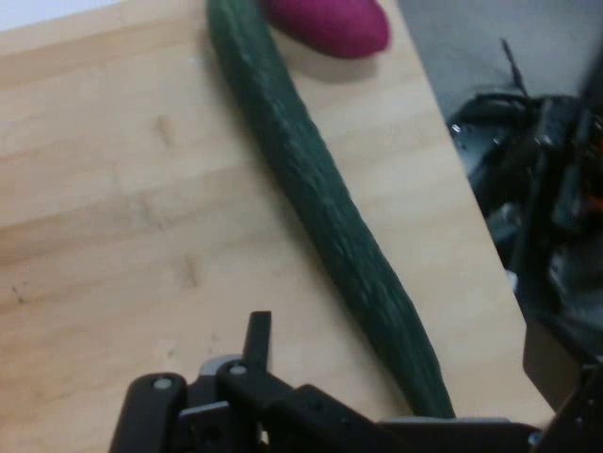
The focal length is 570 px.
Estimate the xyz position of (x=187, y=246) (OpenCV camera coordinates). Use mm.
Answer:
(-73, 13, 362)

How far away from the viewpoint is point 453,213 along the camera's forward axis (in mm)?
379

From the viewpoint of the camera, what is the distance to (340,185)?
345mm

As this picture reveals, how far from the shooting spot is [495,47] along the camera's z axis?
101.6 centimetres

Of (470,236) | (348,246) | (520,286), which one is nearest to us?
(348,246)

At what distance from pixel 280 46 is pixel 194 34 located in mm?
60

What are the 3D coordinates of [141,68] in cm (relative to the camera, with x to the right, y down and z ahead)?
(-10.9, -10.7, 39.0)

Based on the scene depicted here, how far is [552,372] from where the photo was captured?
148 millimetres

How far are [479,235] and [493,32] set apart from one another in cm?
77.1

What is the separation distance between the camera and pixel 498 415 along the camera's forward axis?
13.67 inches

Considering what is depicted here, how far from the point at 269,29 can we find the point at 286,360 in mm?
228

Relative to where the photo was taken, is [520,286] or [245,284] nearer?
[245,284]

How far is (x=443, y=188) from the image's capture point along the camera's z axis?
38.3cm

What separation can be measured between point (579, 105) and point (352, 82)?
43.9 cm

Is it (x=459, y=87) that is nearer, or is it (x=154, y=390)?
(x=154, y=390)

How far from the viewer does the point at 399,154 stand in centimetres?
38.7

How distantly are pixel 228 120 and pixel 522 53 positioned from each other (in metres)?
0.803

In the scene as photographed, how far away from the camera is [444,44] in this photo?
101.3 centimetres

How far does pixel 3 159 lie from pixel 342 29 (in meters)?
0.234

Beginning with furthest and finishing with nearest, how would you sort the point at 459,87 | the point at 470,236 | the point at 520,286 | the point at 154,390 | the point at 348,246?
the point at 459,87 → the point at 520,286 → the point at 470,236 → the point at 348,246 → the point at 154,390

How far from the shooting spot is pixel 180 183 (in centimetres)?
37.2

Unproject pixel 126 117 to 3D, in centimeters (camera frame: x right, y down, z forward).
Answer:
(-11.7, -7.2, 38.1)
